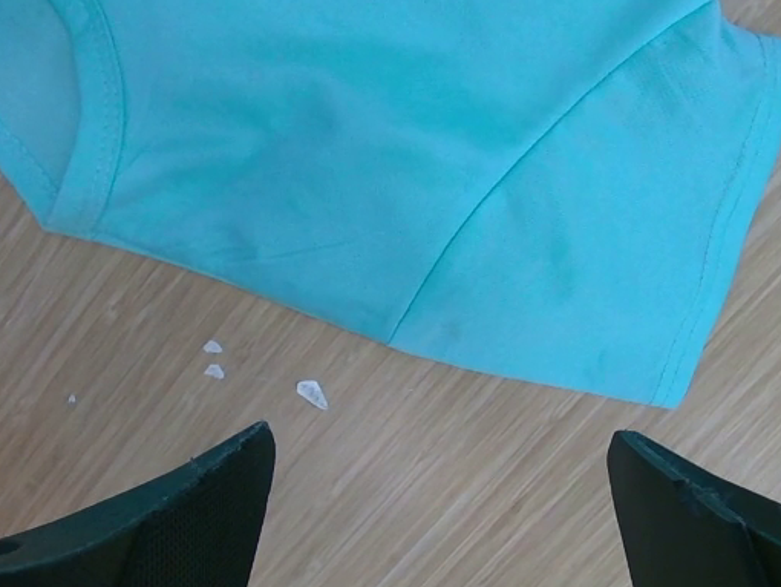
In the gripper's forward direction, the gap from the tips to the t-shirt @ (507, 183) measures 12.6 cm.
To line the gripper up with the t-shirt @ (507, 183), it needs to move 2.4 cm right.
